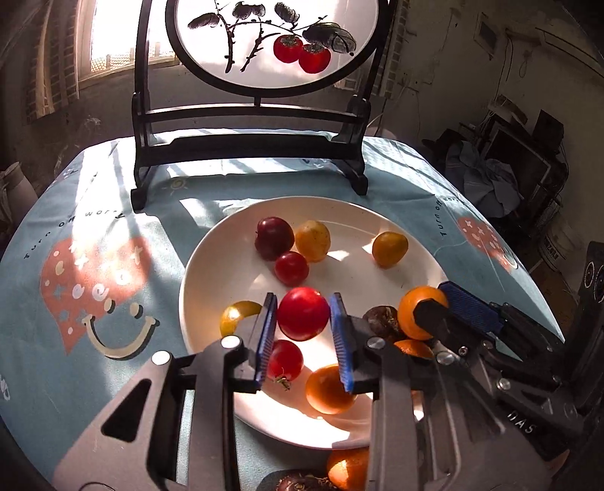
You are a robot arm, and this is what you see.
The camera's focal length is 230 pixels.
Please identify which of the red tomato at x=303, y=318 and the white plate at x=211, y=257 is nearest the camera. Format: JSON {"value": "red tomato"}
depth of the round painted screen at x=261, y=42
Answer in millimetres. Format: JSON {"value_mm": 222}
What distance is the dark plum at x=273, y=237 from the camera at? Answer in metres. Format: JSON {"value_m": 0.214}
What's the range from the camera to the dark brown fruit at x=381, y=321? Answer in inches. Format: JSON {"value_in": 6.8}
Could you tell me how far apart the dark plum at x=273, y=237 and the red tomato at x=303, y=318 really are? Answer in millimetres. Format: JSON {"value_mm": 110}
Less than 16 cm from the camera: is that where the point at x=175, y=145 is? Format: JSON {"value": false}
